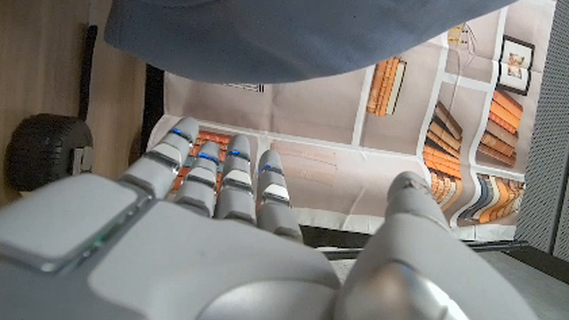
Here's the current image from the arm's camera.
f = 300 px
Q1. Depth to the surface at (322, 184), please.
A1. 584 mm

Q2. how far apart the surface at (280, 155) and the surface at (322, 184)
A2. 96 mm

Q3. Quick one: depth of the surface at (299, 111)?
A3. 607 mm

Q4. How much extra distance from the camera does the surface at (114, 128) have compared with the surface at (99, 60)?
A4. 79 mm

